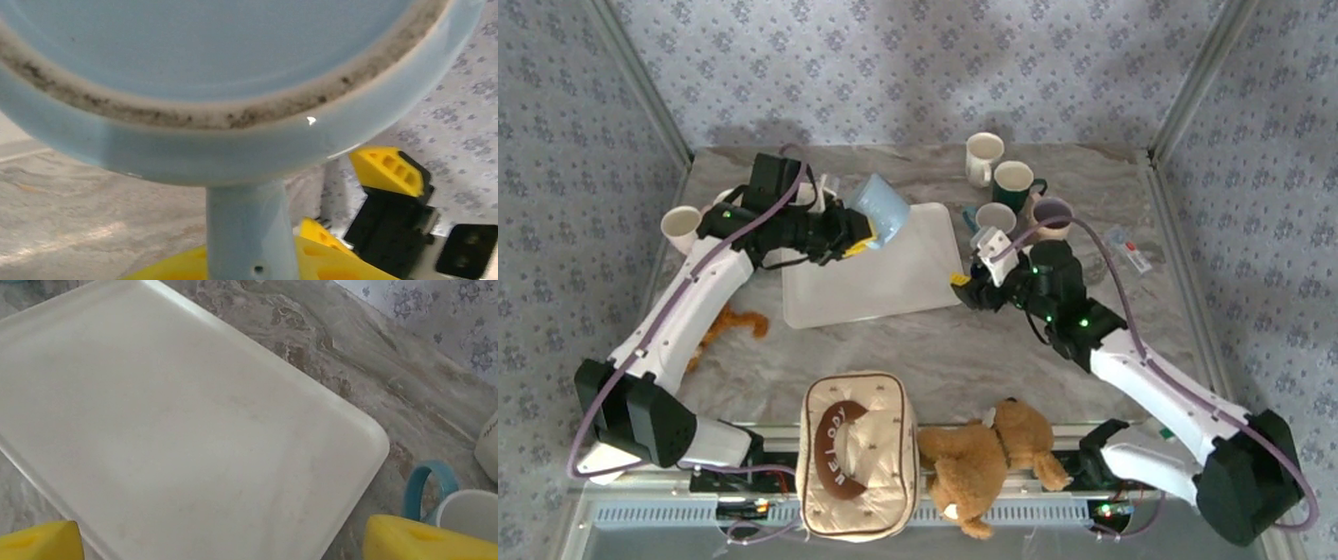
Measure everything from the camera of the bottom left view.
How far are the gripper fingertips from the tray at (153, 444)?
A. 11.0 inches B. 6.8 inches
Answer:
A
